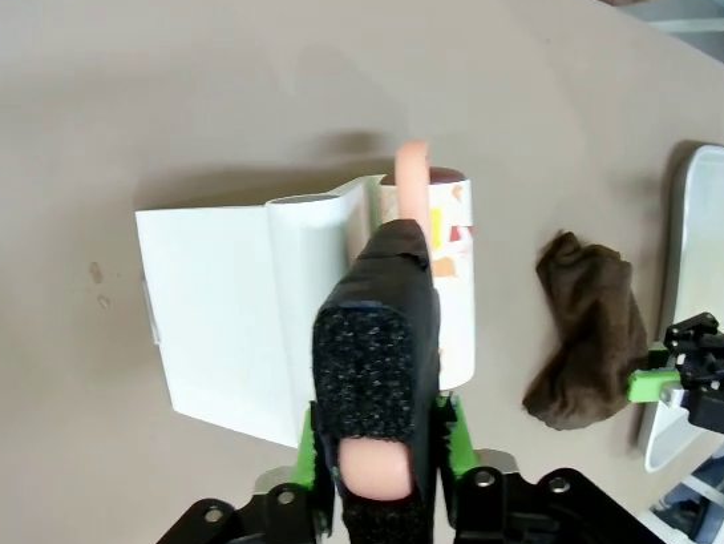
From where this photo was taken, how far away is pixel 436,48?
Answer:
Approx. 253 millimeters.
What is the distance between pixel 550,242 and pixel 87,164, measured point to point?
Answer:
Approx. 295 millimeters.
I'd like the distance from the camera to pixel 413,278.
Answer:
Approx. 106 millimeters.
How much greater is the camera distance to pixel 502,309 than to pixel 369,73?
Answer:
Approx. 79 millimeters.
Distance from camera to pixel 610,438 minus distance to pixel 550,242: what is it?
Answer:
Approx. 114 millimeters.
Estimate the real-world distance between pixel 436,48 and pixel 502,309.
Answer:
Approx. 175 millimeters.
